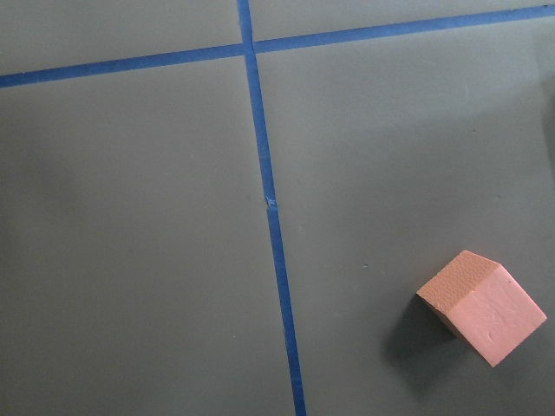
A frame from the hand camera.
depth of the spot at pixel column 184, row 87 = 13.4 in
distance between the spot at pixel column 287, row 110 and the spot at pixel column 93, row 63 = 6.5 in
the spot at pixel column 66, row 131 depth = 13.3 in
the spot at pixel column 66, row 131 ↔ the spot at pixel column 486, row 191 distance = 14.6 in
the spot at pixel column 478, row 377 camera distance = 14.9 in
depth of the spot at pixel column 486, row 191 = 14.3 in
